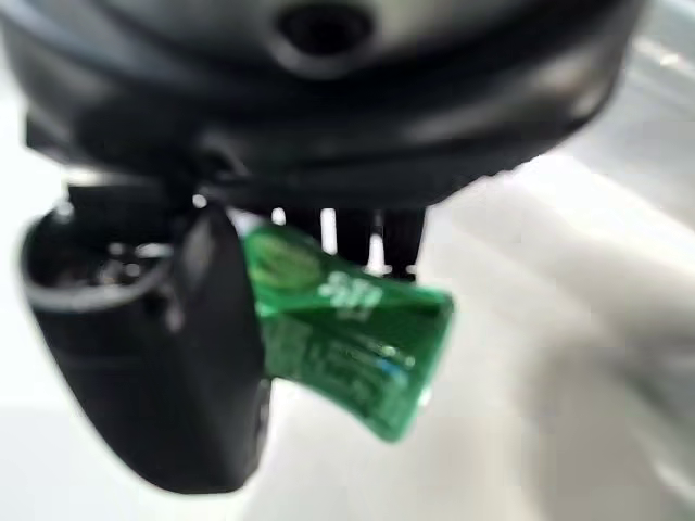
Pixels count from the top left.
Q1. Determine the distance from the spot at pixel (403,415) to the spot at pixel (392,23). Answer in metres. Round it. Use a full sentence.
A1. Between the spot at pixel (403,415) and the spot at pixel (392,23), the distance is 0.08 metres.

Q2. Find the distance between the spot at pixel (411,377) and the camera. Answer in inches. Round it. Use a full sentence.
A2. The z-distance from the camera to the spot at pixel (411,377) is 3 inches.

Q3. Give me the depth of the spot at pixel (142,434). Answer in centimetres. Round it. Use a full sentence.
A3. The z-distance from the camera to the spot at pixel (142,434) is 6 centimetres.

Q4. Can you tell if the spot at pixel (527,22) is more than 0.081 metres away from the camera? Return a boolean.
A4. False

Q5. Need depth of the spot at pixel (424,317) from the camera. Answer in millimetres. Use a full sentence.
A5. The depth of the spot at pixel (424,317) is 90 millimetres.

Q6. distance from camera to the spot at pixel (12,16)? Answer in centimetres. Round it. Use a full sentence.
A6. From the viewpoint of this photo, the spot at pixel (12,16) is 4 centimetres away.

